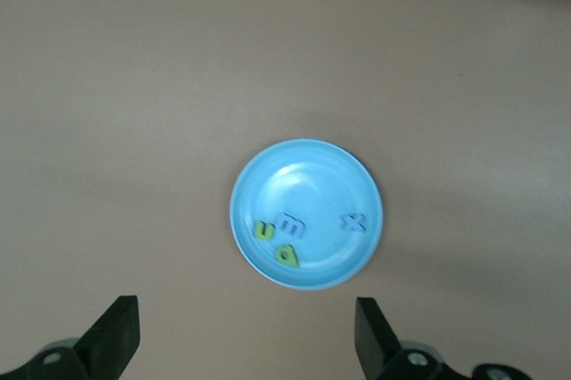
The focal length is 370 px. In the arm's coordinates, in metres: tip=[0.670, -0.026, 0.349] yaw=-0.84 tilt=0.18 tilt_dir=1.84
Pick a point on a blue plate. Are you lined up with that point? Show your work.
Blue plate: at (306, 213)
Going straight down, the gripper lands at: (304, 221)
Gap right in the image: about 0.004 m
Gap up in the image: about 0.012 m
Image right, in the arm's axes = (cos(yaw), sin(yaw)) = (cos(-0.84), sin(-0.84)) = (0.667, -0.745)
Image up, in the arm's axes = (-sin(yaw), cos(yaw)) = (0.745, 0.667)
Move = gap right * image right + gap up * image up = 0.004 * (0.667, -0.745) + 0.012 * (0.745, 0.667) = (0.012, 0.005) m
Goal = tip + move = (0.670, -0.026) + (0.012, 0.005) = (0.682, -0.021) m
Length of the move = sqrt(0.012^2 + 0.005^2) = 0.013 m
Lined up (within 0.02 m)? 0.013 < 0.02, so yes
